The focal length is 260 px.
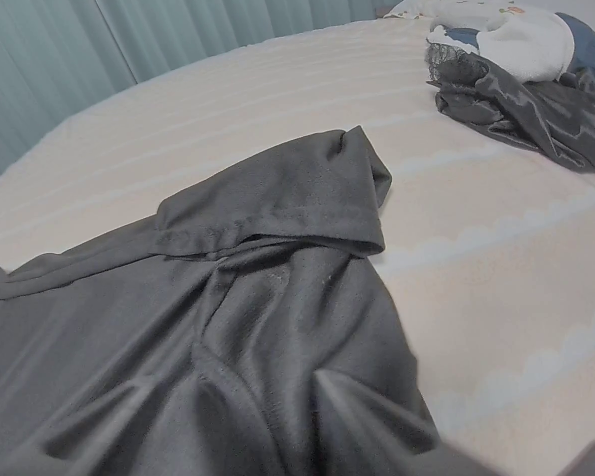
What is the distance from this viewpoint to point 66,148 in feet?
1.471

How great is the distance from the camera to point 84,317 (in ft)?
0.414

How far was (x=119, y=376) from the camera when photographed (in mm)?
96

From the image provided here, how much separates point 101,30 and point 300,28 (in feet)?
3.417

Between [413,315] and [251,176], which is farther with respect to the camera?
[251,176]

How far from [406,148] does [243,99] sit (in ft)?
0.878

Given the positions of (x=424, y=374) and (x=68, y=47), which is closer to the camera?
(x=424, y=374)

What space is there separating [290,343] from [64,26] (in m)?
1.794

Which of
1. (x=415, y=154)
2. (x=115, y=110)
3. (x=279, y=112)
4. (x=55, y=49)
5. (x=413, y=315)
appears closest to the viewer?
(x=413, y=315)

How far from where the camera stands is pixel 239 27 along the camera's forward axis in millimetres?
1080

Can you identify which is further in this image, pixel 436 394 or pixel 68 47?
pixel 68 47

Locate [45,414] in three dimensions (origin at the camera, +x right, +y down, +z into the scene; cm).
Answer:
(-12.6, 9.6, 7.7)

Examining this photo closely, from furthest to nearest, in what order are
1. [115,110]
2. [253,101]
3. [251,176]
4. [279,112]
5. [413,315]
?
[115,110], [253,101], [279,112], [251,176], [413,315]

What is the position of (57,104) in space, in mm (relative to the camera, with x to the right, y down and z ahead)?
(-1421, -871, 1054)

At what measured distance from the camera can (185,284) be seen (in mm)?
132

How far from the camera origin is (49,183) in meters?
0.317

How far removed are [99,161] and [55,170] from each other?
6.33 inches

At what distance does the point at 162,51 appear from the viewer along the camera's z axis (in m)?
1.068

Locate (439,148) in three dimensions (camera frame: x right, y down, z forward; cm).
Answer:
(12.2, -7.3, 20.9)

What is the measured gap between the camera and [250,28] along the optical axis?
1097 millimetres

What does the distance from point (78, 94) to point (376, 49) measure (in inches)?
63.44

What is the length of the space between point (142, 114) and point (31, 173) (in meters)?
0.327

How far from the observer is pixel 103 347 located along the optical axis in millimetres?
112
